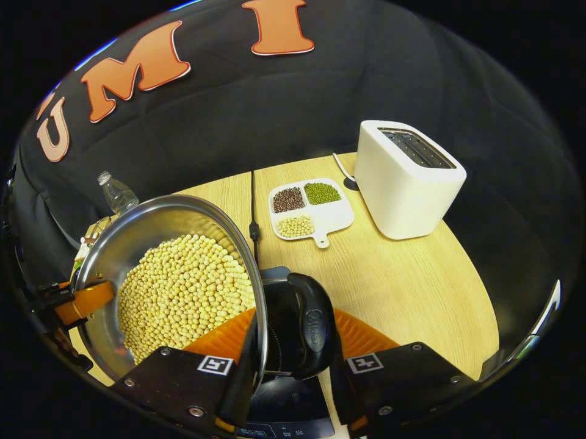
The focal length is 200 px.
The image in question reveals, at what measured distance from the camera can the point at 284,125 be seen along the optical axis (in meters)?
0.511

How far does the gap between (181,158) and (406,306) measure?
698mm

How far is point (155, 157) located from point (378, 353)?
2.326ft

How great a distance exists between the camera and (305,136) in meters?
0.550

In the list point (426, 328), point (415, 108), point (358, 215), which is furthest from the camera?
point (415, 108)

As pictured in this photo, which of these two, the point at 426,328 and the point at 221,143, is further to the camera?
the point at 221,143

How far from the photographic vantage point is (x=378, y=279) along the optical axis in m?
0.252

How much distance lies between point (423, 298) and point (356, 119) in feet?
1.864

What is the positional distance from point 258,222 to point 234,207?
77 millimetres

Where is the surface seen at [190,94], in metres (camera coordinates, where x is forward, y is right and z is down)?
(0.360, -0.267, -0.382)

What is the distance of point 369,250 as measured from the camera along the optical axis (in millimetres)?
288

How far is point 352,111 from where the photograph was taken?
489 mm

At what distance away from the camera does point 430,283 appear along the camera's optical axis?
22.7 cm

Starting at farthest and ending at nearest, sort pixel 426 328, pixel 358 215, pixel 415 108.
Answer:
pixel 415 108
pixel 358 215
pixel 426 328

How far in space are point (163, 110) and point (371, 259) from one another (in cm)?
64.1

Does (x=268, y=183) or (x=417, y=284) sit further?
(x=268, y=183)

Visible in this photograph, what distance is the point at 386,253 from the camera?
0.917ft

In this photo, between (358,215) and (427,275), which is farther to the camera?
(358,215)

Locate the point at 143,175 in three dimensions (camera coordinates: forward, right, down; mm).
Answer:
(520, -521, -179)

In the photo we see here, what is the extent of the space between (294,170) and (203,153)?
30.3cm

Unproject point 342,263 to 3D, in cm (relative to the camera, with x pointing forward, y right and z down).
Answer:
(27.9, 7.5, 7.5)

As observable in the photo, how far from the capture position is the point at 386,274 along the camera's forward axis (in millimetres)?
255

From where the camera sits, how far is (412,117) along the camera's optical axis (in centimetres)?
50.2
